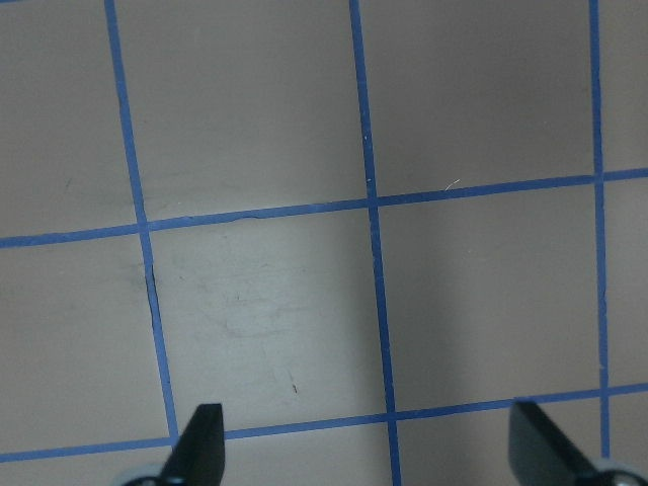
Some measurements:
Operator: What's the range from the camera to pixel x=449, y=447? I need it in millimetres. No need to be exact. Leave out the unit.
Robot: 526
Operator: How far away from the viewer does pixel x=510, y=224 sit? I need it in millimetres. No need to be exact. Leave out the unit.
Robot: 497
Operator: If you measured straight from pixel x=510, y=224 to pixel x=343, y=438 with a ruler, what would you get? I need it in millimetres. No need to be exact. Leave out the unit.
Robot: 298
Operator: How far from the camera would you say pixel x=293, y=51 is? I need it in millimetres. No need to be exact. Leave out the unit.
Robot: 470
